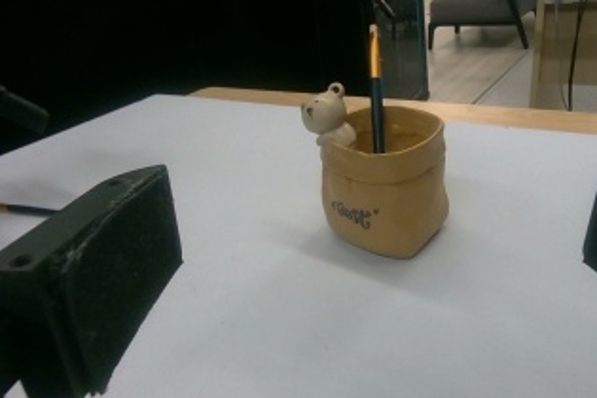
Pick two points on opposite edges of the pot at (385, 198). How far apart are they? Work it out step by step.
Physical size ≈ 7.7 cm
Edges: (322, 185), (443, 181)
Size in pixels = √((443 − 322)² + (185 − 181)²) = 121 px
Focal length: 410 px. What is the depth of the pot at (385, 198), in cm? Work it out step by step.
Distance from the camera = focal length × physical size / size in pixels = 410 × 7.7 / 121 = 26.1 cm
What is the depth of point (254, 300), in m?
0.252
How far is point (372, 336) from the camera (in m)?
0.215
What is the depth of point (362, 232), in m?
0.260
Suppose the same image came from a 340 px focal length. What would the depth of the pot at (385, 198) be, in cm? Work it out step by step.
Distance from the camera = focal length × physical size / size in pixels = 340 × 7.7 / 121 = 21.6 cm
